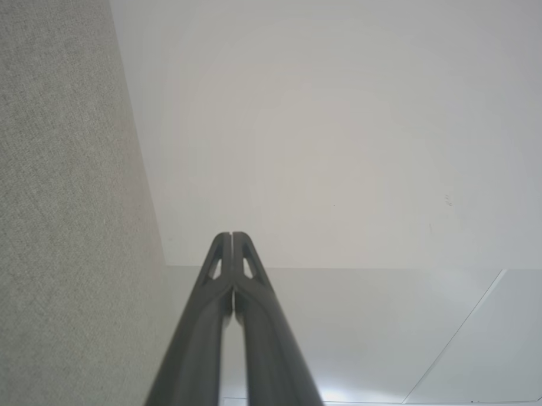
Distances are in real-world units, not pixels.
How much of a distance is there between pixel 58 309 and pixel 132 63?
1.486 feet

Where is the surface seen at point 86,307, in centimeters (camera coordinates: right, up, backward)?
(-14.9, -8.5, -21.9)

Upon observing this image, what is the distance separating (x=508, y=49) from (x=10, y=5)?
2.058 feet

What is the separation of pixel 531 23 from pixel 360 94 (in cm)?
26.0

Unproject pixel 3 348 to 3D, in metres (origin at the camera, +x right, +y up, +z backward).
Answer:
(-0.146, -0.081, -0.139)

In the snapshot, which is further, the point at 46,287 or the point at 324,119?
the point at 324,119

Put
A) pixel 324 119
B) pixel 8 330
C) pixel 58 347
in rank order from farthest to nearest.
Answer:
pixel 324 119, pixel 58 347, pixel 8 330

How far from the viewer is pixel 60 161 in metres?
0.18

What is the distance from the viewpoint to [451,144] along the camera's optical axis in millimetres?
569

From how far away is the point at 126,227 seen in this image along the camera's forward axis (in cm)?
29.7

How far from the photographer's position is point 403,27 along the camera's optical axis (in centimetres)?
44.3

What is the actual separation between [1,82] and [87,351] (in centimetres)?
21.0

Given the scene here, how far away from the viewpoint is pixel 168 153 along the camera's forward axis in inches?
23.17

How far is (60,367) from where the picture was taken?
0.620 feet

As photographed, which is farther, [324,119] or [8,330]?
[324,119]

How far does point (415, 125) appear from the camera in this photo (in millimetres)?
545

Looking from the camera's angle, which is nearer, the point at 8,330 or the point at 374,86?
the point at 8,330

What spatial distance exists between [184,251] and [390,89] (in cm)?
60.9

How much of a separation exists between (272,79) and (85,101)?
0.35 m

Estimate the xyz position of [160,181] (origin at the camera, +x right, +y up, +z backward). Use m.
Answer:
(-0.253, 0.050, -0.635)

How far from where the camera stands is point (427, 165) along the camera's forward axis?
23.48 inches

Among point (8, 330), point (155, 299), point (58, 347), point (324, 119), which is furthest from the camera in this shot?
point (324, 119)

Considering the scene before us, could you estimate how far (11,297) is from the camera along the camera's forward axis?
0.14 metres
